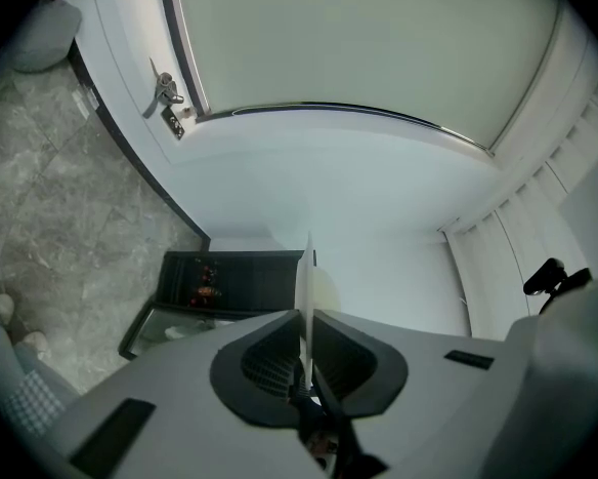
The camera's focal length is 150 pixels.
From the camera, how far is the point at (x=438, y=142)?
approx. 564mm
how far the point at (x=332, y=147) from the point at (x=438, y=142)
approx. 617mm
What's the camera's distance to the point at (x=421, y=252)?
approx. 1370mm
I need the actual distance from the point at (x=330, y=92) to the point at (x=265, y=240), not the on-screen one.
approx. 1105mm
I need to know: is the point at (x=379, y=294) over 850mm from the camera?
yep
